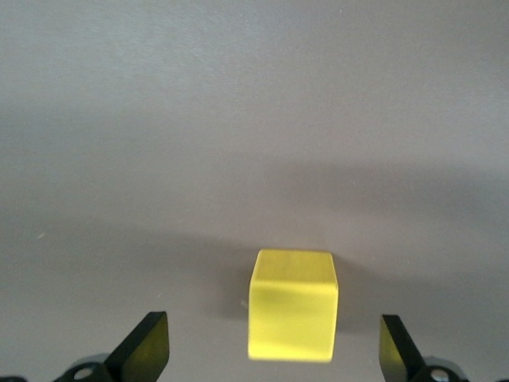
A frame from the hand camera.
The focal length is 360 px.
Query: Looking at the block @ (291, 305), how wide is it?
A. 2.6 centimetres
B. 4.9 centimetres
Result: B
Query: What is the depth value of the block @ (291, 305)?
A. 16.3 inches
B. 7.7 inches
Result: B
